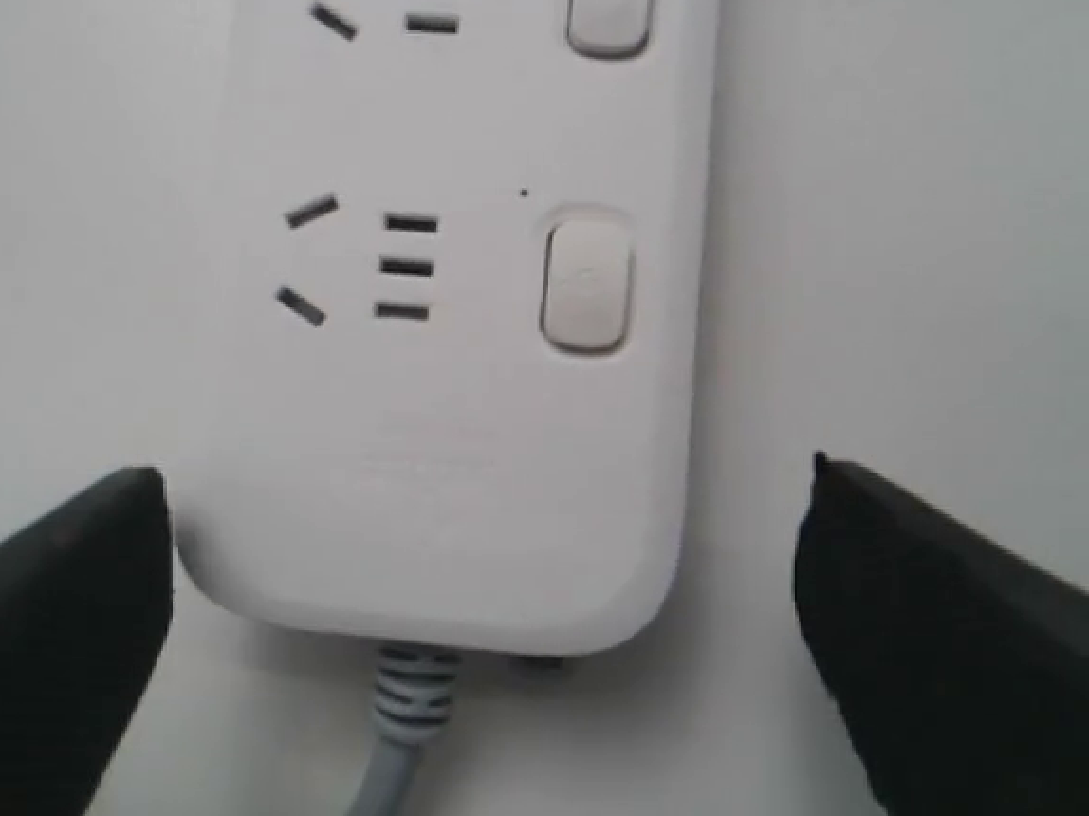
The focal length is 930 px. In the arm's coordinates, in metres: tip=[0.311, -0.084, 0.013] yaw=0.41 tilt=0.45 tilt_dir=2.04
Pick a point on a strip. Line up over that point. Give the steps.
Strip: at (446, 401)
Going straight down, the gripper lands at: (492, 566)
Gap right in the image ≈ -0.006 m
Gap up in the image ≈ 0.021 m
Image right, in the arm's axes = (cos(yaw), sin(yaw)) = (cos(0.41), sin(0.41)) = (0.917, 0.399)
Image up, in the arm's axes = (-sin(yaw), cos(yaw)) = (-0.399, 0.917)
Move = gap right × image right + gap up × image up = -0.006 × (0.917, 0.399) + 0.021 × (-0.399, 0.917) = (-0.014, 0.017) m
Target = tip + move = (0.311, -0.084) + (-0.014, 0.017) = (0.297, -0.067) m
Distance to move = √((-0.014)² + 0.017²) = 0.022 m
Lined up before the move (within 0.02 m)? 0.022 ≥ 0.02, so no
